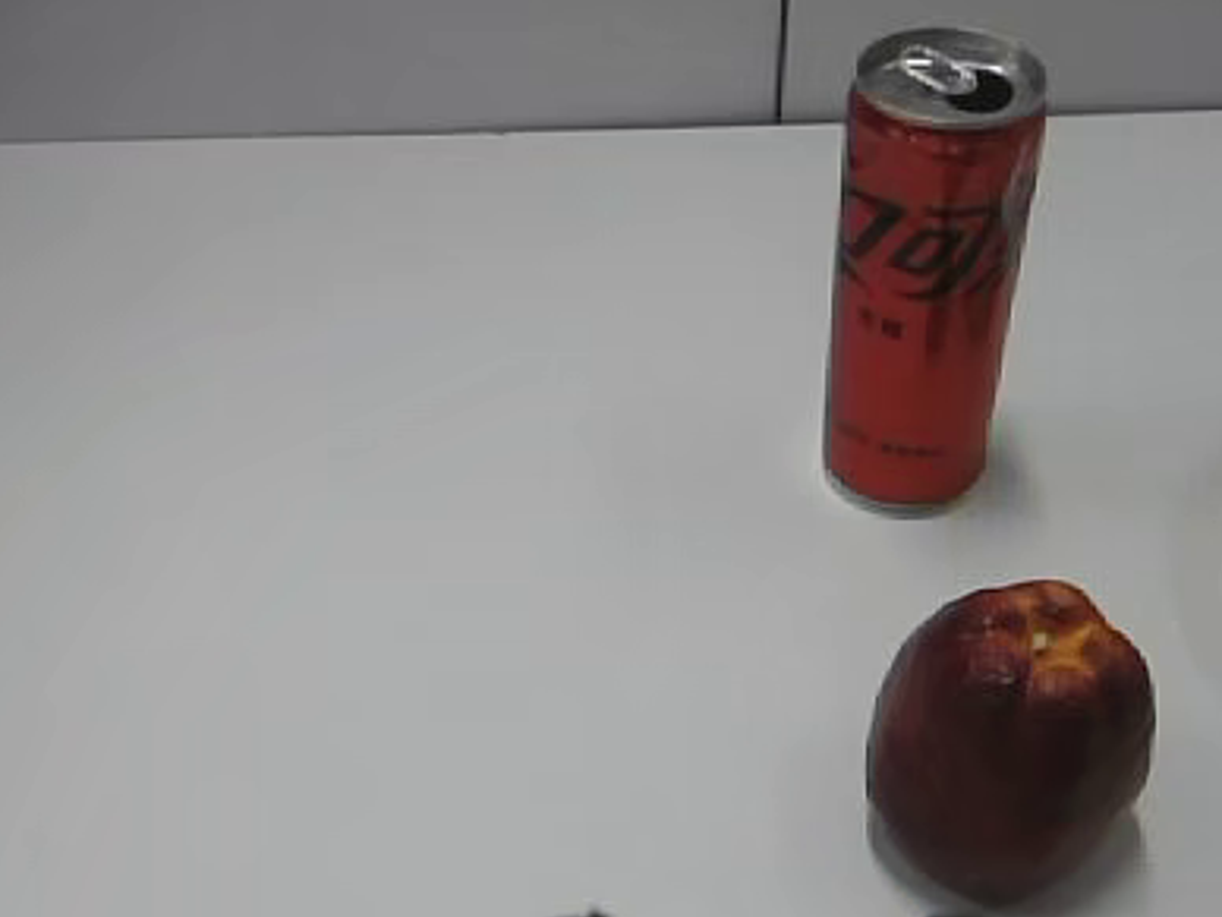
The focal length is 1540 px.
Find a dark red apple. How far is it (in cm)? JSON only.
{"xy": [1012, 742], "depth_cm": 34.1}
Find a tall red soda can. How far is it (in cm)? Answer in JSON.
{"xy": [927, 269], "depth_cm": 42.9}
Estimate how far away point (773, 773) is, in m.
0.41
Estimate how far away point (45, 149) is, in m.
0.65
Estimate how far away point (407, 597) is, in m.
0.46
